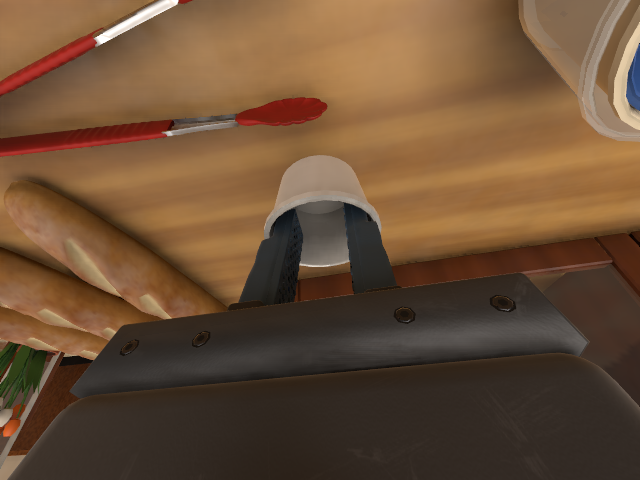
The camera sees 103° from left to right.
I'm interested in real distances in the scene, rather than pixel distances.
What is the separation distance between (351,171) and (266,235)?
0.061 metres

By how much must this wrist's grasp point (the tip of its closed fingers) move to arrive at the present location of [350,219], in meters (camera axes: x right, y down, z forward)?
(0.013, 0.003, -0.028)

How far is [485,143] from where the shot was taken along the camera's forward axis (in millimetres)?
200

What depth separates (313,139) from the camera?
7.47 inches

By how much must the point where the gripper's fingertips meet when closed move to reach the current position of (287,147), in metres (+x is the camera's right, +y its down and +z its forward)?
(-0.026, -0.058, 0.042)

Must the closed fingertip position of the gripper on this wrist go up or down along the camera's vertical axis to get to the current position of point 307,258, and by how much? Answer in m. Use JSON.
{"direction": "down", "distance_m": 0.025}

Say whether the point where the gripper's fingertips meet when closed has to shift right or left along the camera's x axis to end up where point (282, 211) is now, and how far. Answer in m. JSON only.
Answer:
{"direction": "left", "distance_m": 0.019}

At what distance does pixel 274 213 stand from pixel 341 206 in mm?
66

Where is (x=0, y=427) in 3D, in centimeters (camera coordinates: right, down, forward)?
(-115.3, 67.7, 91.9)

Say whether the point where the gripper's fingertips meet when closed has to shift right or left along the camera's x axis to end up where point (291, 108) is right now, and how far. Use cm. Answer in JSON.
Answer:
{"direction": "left", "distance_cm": 1.9}

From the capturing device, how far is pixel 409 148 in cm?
20.0

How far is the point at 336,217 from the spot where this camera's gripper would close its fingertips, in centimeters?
2.7

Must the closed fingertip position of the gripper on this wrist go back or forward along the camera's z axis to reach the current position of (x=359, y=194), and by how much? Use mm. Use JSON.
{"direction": "back", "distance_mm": 21}

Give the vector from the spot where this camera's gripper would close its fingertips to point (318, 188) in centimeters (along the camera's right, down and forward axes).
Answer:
(-0.2, -1.2, -3.0)

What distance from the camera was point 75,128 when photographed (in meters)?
0.174

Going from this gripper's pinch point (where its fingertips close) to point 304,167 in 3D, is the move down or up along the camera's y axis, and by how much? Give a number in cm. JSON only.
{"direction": "up", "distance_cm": 2.7}

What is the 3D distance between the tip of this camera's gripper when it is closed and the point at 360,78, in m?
0.091

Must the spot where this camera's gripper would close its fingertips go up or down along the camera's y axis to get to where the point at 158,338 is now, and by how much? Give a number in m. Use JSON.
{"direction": "down", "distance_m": 0.039}

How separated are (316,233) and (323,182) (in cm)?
5.4

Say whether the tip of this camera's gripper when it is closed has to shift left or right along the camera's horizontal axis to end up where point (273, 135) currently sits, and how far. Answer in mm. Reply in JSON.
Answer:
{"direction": "left", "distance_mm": 35}
